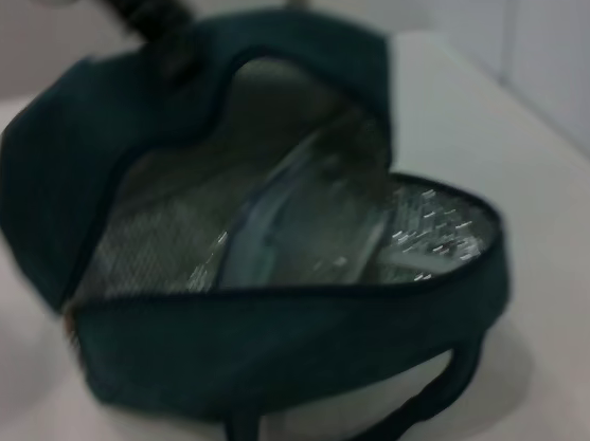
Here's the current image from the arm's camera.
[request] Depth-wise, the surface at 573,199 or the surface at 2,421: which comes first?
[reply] the surface at 2,421
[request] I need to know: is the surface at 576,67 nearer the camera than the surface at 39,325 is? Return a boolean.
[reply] false
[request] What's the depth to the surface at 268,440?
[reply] 38.4 cm
